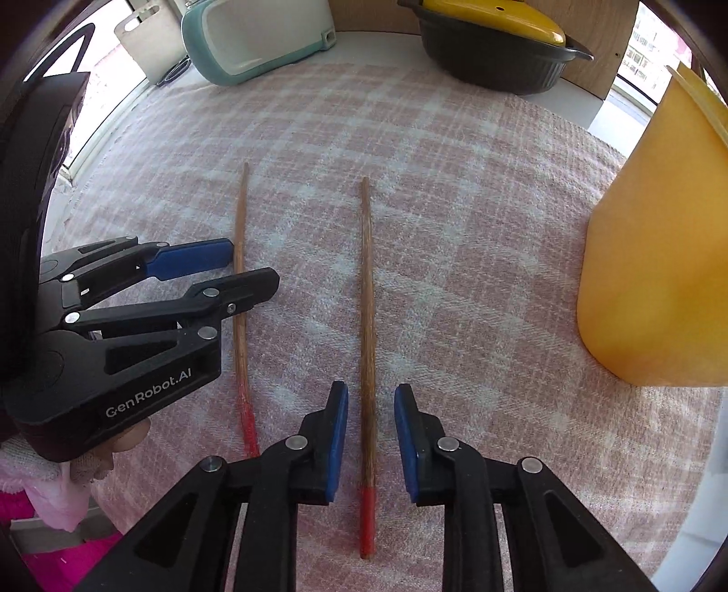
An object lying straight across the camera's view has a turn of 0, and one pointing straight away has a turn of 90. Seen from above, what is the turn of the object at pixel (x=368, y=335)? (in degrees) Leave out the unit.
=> 90
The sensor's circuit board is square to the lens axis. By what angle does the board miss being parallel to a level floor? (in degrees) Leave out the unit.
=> 19
